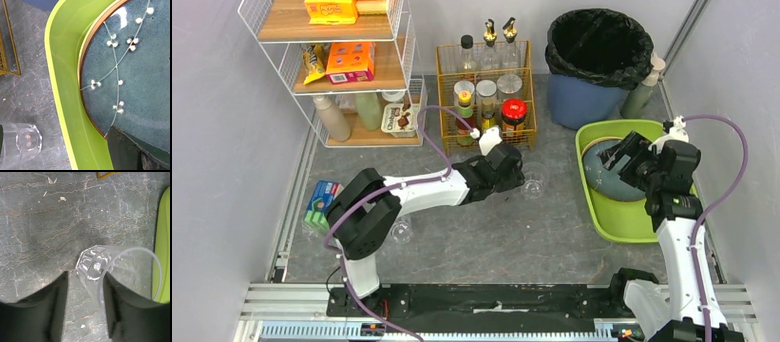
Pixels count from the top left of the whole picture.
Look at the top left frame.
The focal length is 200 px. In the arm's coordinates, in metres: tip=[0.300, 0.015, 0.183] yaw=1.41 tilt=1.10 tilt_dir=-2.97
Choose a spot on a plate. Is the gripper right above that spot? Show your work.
Plate: at (156, 68)
Where the gripper would land: (116, 128)
Error right in the image ≈ 0.056 m
Error up in the image ≈ 0.074 m
Image right, in the arm's axes = (cos(yaw), sin(yaw)) = (cos(1.41), sin(1.41)) = (0.160, 0.987)
Image up, in the arm's axes = (-sin(yaw), cos(yaw)) = (-0.987, 0.160)
Move = error right * image right + error up * image up = 0.056 * (0.160, 0.987) + 0.074 * (-0.987, 0.160) = (-0.064, 0.067) m
Target = tip + move = (0.300, 0.015) + (-0.064, 0.067) = (0.236, 0.082) m
Length of the move = sqrt((-0.064)^2 + 0.067^2) = 0.093 m
Lined up (within 0.02 m)? 0.093 >= 0.02, so no
